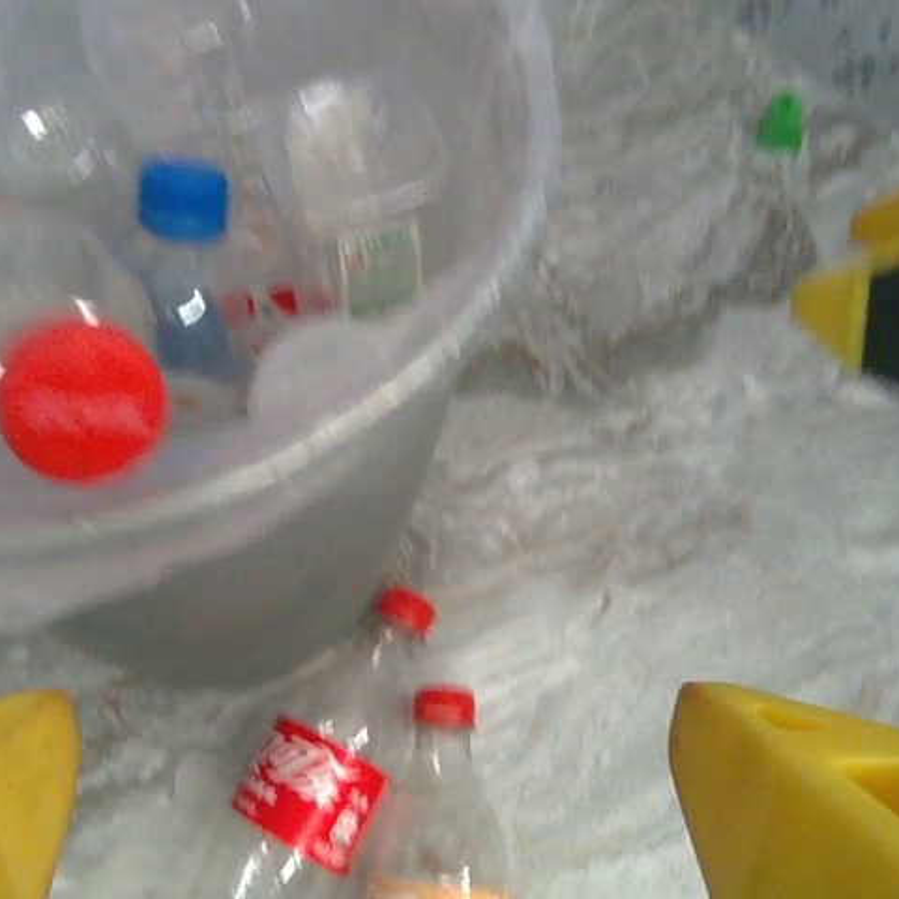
> Which of right or left would make the claim 'the blue-capped bottle at x=175, y=253 isn't on the gripper's ___' a lie, judging by the camera view?
Left
> Suppose the arm on whichever side of the frame is closer handles the blue cap at x=184, y=195. Is that the right-side arm?
No
> Pulling the blue cap at x=184, y=195 toward the side edge of the photo it's closest to: left or right?
Left
